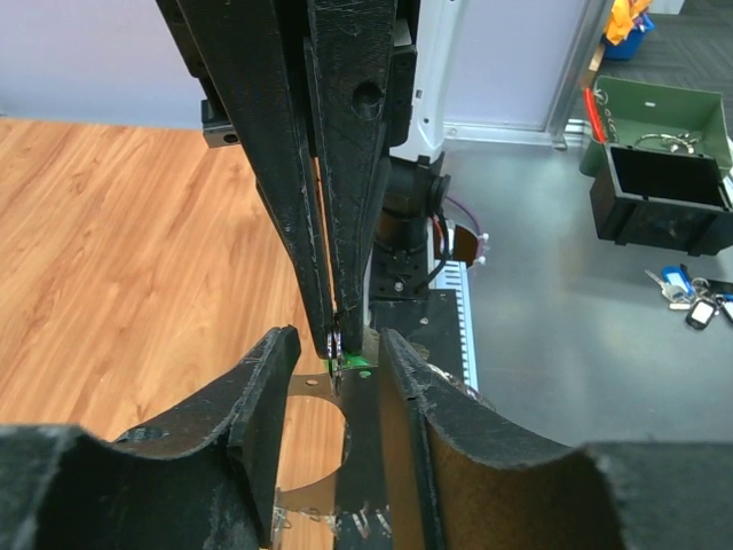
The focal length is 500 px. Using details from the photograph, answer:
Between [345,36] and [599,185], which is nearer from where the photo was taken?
[345,36]

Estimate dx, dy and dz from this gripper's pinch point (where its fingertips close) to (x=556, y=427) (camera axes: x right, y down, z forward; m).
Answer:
(0.194, 0.130, 0.342)

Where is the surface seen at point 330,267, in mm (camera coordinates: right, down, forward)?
(-11, -2, 149)

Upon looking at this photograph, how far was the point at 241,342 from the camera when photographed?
0.539 metres

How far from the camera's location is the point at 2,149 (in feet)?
2.475

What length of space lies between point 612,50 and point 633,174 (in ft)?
8.872

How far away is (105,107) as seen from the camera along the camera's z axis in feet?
2.834

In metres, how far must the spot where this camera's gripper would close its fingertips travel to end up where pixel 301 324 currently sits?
0.416

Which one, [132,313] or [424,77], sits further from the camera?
[132,313]

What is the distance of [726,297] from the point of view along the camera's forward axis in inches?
24.08

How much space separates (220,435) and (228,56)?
3.46 inches

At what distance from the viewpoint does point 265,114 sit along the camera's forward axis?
0.125 meters

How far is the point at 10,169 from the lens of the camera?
0.722 metres

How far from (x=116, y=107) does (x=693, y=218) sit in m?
0.912

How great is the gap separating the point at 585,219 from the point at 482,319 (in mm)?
248

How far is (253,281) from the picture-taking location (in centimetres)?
60.0

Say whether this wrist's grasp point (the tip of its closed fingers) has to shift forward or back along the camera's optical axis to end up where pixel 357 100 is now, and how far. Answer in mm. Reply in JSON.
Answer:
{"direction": "back", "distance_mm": 22}

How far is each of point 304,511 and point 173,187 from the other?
19.52 inches

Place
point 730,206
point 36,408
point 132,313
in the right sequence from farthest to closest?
1. point 730,206
2. point 132,313
3. point 36,408

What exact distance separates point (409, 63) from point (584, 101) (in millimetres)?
738

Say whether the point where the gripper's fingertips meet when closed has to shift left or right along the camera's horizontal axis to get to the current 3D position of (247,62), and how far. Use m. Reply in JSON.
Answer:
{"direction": "left", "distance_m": 0.018}

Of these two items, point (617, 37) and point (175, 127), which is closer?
point (175, 127)

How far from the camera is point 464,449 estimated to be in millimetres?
68

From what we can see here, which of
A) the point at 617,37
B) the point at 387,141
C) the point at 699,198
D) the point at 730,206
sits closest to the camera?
the point at 387,141

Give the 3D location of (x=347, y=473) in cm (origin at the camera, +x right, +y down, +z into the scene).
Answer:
(-1.8, 18.1, 44.9)

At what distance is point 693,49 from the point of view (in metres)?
3.166

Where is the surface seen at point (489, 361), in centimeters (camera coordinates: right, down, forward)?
(13.1, 9.3, 53.9)
